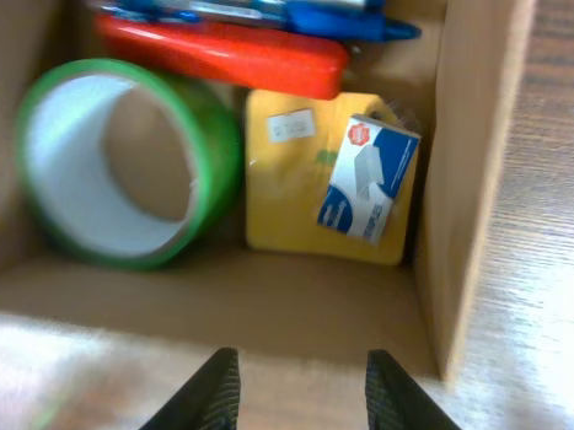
distance left right from fingers to the box at (32, 320)?
4 inches left
would 2.9 inches of forward travel leave the gripper short of the box at (32, 320)
(Y/N)
N
I need the approach-axis distance from the fingertips to the green tape roll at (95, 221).
4 inches
